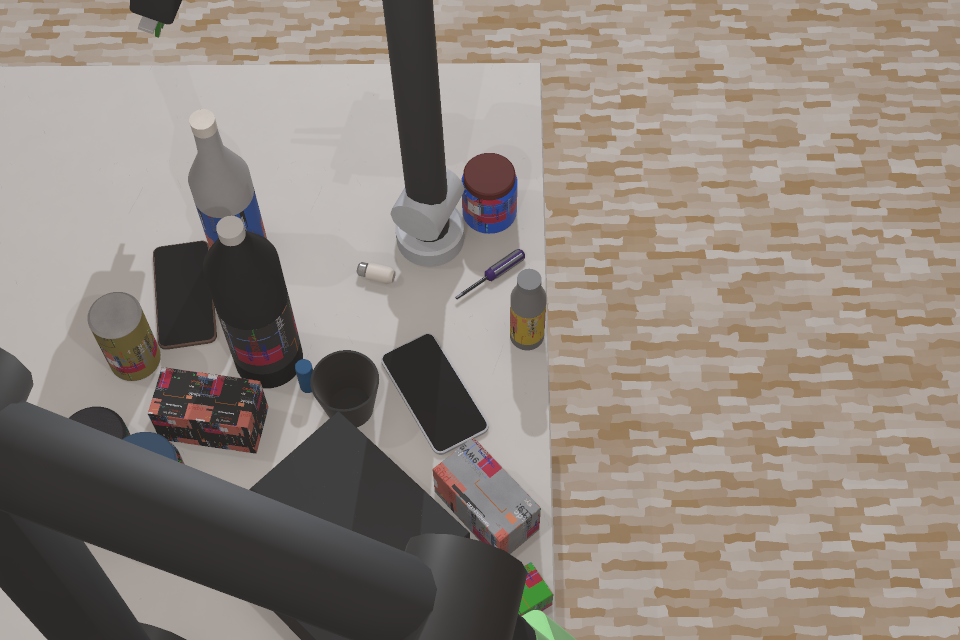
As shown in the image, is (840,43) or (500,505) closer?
(500,505)

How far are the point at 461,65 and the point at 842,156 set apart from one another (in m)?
1.076

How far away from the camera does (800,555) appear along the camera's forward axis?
8.006ft

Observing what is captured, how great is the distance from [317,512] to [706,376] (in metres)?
1.146

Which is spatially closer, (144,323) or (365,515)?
(365,515)

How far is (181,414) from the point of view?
1.722 meters

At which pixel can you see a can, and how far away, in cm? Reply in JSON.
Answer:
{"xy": [124, 336], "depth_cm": 172.9}

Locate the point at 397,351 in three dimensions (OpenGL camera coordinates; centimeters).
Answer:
(-10.6, -4.1, -183.8)

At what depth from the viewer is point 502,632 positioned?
41.43 inches

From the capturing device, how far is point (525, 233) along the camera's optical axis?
1934 millimetres

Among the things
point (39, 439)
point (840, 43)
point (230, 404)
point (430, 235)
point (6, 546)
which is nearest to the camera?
point (39, 439)

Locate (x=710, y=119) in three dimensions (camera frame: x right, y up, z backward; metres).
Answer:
(0.468, 0.407, -2.895)

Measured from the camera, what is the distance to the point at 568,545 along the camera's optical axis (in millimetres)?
2453

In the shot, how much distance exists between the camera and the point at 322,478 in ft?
5.454

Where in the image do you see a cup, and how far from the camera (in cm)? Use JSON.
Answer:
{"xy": [346, 385], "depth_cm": 181.4}

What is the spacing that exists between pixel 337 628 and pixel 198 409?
2.440 ft

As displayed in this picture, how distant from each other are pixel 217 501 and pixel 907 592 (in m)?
1.713

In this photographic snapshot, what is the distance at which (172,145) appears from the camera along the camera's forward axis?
201.2 cm

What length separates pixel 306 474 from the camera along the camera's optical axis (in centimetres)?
166.5
